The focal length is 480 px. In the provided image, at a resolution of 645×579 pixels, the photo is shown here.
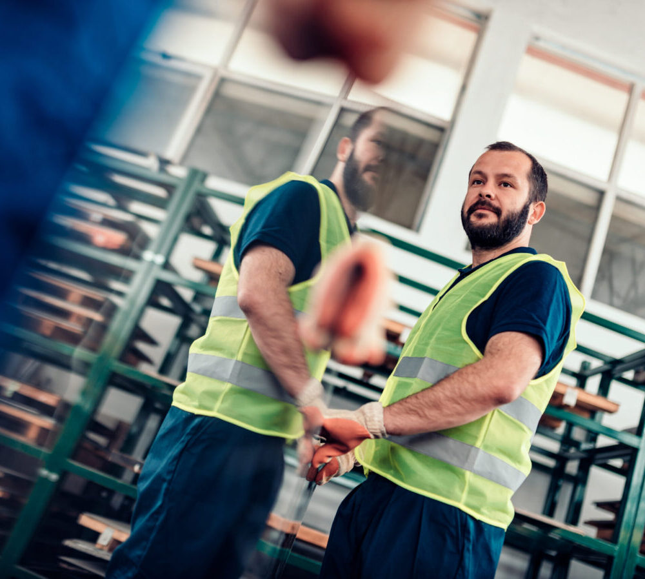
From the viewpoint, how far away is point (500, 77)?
2.77 metres

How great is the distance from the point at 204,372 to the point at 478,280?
1.46ft

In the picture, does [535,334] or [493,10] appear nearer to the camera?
[535,334]

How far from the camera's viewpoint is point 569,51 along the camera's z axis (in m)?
3.16

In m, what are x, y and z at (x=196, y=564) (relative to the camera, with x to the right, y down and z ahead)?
(-0.09, 0.19, 0.34)

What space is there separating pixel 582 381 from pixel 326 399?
2565 mm

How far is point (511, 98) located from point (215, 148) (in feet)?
9.17

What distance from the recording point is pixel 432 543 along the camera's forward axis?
0.69 m

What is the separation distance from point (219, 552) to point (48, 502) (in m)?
0.15

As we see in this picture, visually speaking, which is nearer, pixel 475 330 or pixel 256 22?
pixel 256 22

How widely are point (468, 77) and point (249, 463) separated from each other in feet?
9.64

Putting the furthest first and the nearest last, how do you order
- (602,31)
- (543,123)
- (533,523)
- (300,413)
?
(602,31)
(533,523)
(543,123)
(300,413)

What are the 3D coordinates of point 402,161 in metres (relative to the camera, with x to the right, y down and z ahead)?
(0.07, -0.12, 0.45)

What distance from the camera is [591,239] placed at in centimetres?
300

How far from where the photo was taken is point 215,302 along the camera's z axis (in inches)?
22.9

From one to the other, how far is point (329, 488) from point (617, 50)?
8.89 feet

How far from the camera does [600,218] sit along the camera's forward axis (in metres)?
3.01

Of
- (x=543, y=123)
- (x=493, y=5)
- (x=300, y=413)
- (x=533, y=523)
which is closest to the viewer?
(x=300, y=413)

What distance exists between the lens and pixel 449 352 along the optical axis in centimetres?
73

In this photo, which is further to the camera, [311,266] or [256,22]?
[311,266]

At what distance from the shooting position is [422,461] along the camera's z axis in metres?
0.72

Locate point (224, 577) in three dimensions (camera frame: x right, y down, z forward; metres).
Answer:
(-0.06, 0.19, 0.32)

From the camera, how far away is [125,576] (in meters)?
0.45
